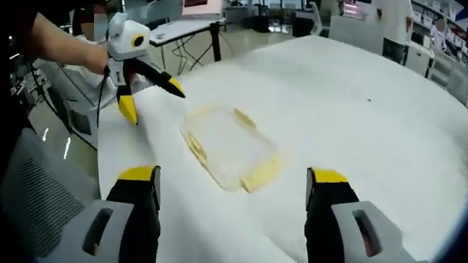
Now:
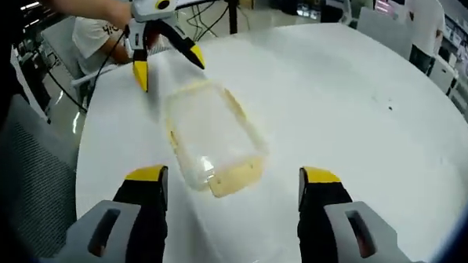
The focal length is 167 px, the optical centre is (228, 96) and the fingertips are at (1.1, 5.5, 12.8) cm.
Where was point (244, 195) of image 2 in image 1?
[273, 186]
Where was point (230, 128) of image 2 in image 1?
[246, 137]
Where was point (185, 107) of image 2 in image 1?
[200, 125]
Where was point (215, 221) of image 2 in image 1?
[251, 215]
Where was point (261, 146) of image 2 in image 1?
[275, 146]
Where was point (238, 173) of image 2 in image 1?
[263, 169]
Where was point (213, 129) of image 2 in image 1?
[232, 140]
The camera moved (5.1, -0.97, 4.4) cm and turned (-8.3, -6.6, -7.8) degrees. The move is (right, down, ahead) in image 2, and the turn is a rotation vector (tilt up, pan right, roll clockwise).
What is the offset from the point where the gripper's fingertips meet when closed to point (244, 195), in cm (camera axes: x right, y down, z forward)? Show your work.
Same point in image 1: (273, 186)
Lens distortion: too large to triangulate
Estimated depth ≈ 15.9 cm
Right of the camera ≈ 1.7 cm
Down from the camera ≈ 10.9 cm
From the fingertips = (right, down, depth) - fingertips = (1.7, 10.9, 15.9) - (1.1, 5.5, 12.8) = (0.6, 5.4, 3.1) cm
Between the fingers? no
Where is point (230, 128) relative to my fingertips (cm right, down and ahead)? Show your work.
Same point in image 1: (246, 137)
Lens distortion: small
Corrected for the turn = (246, 137) rotated by (8.3, 6.6, 7.8) degrees = (261, 116)
Parallax in x = 261 - 230 = 31 px
Pixels from centre = 261 - 228 = 33 px
Depth = (focal length * move right - pixels from centre * move ahead) / parallax = (167 * 5.1 - 33 * 4.4) / 31 = (851.7 - 145.2) / 31 = 706.5 / 31 = 22.8 cm
Right of the camera = (x - centre x) * depth / focal length = (230 - 228) * 22.8 / 167 = 0.3 cm
Down from the camera = (y - centre y) * depth / focal length = (128 - 96) * 22.8 / 167 = 4.4 cm
From the fingertips = (right, down, depth) - fingertips = (0.3, 4.4, 22.8) - (1.1, 5.5, 12.8) = (-0.8, -1.1, 10.0) cm
Between the fingers? no
